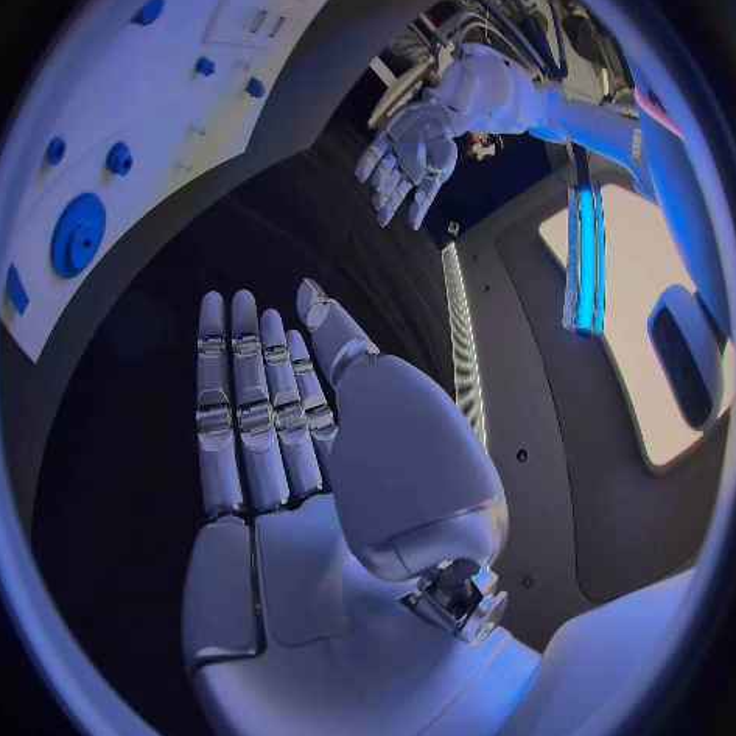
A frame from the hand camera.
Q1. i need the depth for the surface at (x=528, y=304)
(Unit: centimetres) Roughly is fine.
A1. 147 cm.

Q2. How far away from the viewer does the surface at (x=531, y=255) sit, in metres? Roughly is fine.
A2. 1.60 m.

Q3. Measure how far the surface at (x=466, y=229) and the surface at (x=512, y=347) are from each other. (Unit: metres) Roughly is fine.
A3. 1.81 m.

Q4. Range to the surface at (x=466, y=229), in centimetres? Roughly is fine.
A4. 253 cm.

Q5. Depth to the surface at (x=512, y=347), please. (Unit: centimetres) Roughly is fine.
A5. 145 cm.

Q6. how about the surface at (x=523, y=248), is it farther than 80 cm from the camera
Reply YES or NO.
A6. YES.

